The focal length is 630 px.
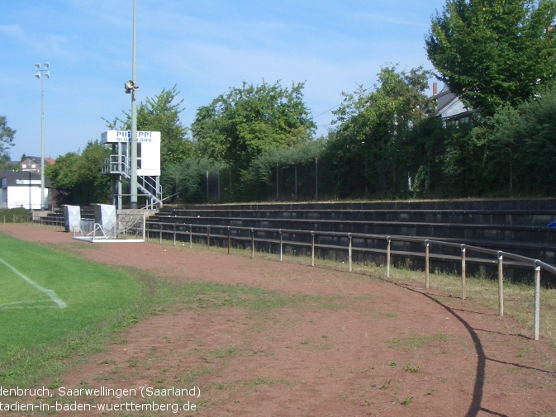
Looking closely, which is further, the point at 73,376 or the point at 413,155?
the point at 413,155

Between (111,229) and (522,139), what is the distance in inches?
865

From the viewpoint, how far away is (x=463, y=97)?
71.7 feet

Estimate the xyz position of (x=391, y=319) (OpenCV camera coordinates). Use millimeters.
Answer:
(1769, 1743, 9880)

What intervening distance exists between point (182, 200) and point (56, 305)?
114 feet

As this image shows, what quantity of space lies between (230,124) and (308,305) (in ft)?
99.7

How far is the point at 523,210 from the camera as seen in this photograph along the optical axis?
14762mm

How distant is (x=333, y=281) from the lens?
49.6 feet

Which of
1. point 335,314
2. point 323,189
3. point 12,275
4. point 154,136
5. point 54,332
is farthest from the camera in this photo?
point 154,136

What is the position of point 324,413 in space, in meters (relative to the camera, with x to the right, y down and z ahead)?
(0.40, 1.77, 5.48)

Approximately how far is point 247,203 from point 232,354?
27.0m

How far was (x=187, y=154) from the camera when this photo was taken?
64260 mm

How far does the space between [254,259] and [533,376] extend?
15592 millimetres

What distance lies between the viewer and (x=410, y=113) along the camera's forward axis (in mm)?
28635

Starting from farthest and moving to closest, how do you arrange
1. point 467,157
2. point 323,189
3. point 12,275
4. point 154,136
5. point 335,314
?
point 154,136
point 323,189
point 467,157
point 12,275
point 335,314

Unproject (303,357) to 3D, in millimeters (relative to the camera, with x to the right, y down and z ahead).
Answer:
(305, 1770, 7546)

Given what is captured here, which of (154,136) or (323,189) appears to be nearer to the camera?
(323,189)

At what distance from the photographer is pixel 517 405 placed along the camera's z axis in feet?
17.9

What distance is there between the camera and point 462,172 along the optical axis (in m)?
20.5

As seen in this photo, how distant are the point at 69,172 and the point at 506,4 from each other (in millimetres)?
65487

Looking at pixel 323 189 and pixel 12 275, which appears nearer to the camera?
pixel 12 275

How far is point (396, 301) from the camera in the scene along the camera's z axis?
1172 centimetres

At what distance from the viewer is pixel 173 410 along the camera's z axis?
18.3ft
